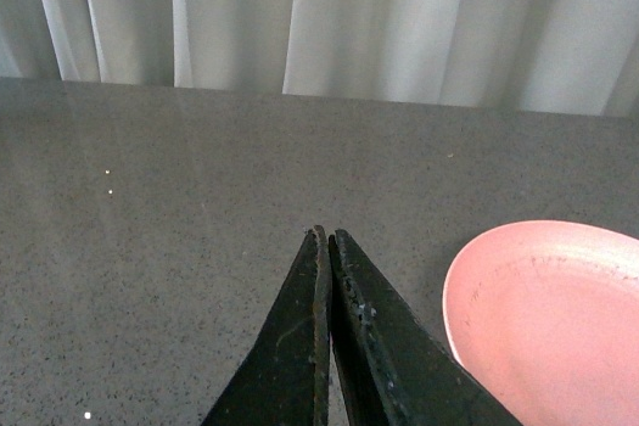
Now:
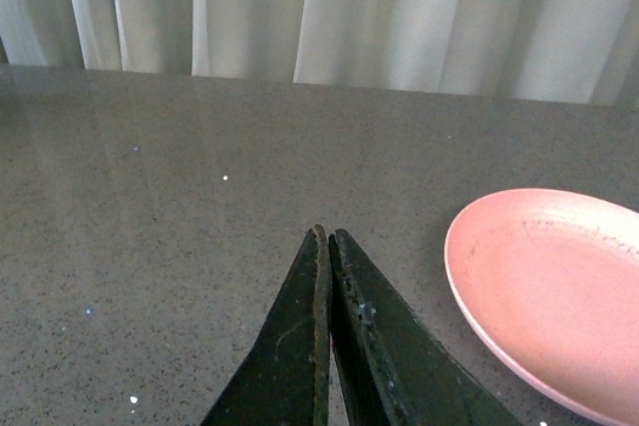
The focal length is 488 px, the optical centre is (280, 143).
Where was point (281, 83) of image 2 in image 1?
[269, 95]
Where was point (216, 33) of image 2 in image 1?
[198, 42]
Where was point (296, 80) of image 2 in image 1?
[285, 92]
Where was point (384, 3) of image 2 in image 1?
[378, 8]
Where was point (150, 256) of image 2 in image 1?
[113, 301]
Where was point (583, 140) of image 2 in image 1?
[596, 158]
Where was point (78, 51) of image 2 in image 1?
[53, 62]
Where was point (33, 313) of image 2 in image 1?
out of view
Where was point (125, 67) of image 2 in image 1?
[104, 78]
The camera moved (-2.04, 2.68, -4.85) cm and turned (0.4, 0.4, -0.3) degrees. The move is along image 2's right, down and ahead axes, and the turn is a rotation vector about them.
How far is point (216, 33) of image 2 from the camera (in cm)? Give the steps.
Same point in image 1: (198, 42)
Lens distortion: small
Without the rotation = (198, 42) rotated by (-0.4, -0.4, 0.3) degrees = (195, 45)
Disparity in x = 195 - 216 = -21 px
Pixels from centre = 195 - 280 = -85 px
Depth = (focal length * move right - pixels from centre * move ahead) / disparity = (488 * (-2.04) - (-85) * (-4.85)) / (-21) = (-995.52 - 412.25) / (-21) = -1407.77 / (-21) = 67.0 cm
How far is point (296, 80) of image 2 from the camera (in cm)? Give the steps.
Same point in image 1: (285, 92)
Lens distortion: small
Without the rotation = (285, 92) rotated by (-0.4, -0.4, 0.3) degrees = (282, 95)
Disparity in y = 95 - 80 = 15 px
Pixels from centre = 95 - 143 = -48 px
Depth = (focal length * move down - pixels from centre * move ahead) / disparity = (488 * 2.68 - (-48) * (-4.85)) / 15 = (1307.84 - 232.8) / 15 = 1075.04 / 15 = 71.7 cm
